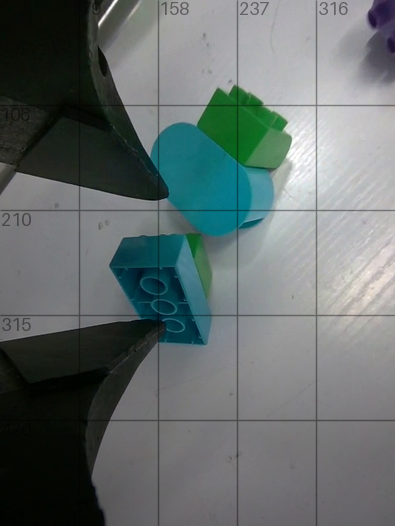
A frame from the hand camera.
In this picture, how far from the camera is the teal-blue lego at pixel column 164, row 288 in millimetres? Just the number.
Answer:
148
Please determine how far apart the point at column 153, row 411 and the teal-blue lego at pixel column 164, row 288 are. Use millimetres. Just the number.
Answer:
90
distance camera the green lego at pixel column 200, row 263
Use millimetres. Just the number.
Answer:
168
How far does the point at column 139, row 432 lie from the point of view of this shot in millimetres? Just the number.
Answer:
195
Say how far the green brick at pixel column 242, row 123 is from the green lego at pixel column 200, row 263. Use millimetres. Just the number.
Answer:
69
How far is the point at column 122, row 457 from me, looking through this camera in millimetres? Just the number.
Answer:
197
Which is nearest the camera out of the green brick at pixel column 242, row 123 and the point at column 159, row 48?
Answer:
green brick at pixel column 242, row 123
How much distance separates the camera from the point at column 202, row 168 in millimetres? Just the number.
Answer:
152
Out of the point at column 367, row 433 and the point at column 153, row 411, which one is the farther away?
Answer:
point at column 153, row 411
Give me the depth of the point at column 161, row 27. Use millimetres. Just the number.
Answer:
206
